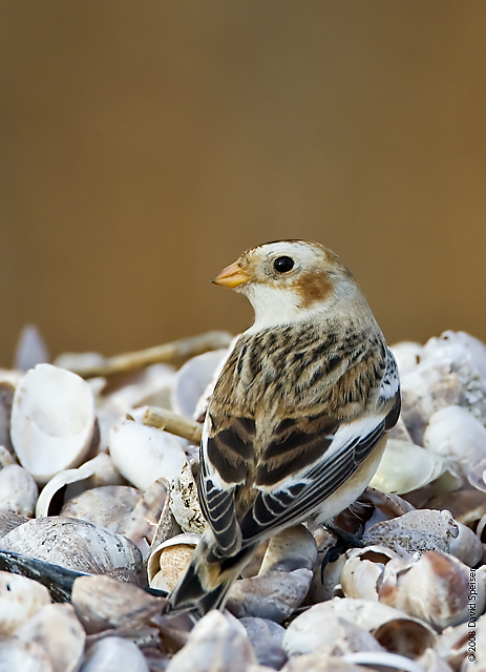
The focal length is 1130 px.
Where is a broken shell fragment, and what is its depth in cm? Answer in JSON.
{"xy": [360, 617], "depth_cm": 33.1}
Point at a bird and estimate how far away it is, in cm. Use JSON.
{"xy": [288, 414], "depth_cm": 38.1}
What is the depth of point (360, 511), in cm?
41.9
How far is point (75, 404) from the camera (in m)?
0.481
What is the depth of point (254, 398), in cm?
39.1
